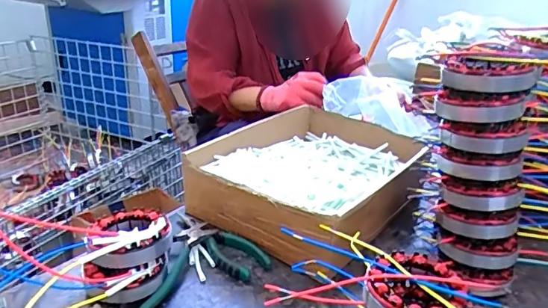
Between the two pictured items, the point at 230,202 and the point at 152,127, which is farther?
the point at 152,127

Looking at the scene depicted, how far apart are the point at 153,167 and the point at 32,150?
0.652m

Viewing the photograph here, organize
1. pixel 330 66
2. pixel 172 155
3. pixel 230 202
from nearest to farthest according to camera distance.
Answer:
pixel 230 202, pixel 330 66, pixel 172 155

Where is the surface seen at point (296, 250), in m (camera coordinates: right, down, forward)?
(0.025, 0.110, 0.529)

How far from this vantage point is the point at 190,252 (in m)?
0.546

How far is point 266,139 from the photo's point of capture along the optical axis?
74.0 cm

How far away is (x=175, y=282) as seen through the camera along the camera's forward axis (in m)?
0.508

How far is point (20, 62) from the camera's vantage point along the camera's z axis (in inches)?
62.32

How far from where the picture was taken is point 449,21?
5.014ft

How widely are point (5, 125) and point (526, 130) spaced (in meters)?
1.939

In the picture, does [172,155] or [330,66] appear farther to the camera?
[172,155]

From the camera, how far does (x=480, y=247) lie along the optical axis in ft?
1.666

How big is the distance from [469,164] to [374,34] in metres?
1.649

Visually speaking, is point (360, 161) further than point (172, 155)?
No

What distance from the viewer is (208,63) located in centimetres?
112.3

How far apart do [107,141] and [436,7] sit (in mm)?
1435

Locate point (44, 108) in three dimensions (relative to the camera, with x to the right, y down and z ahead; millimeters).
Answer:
(-886, -177, 1777)

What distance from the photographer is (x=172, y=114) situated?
3.924ft

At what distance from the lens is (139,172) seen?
1357mm

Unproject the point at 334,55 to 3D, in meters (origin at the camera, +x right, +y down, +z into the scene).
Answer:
(0.160, -0.258, 1.209)

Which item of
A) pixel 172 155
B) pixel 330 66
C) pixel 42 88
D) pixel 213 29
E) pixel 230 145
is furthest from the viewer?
pixel 42 88

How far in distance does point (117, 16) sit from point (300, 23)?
102.9 cm

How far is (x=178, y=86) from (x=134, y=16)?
0.757 meters
